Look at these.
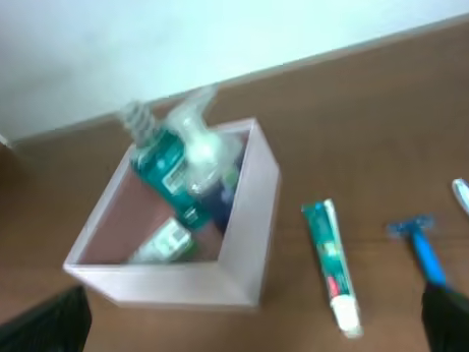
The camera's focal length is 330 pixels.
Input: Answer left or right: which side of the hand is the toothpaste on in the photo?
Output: right
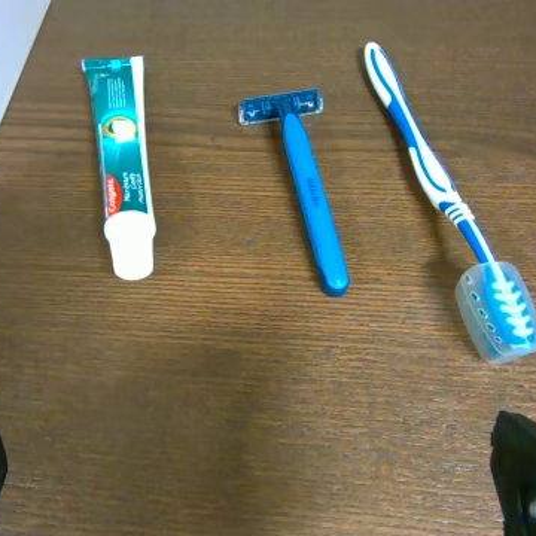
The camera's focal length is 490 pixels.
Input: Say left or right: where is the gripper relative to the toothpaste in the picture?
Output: right
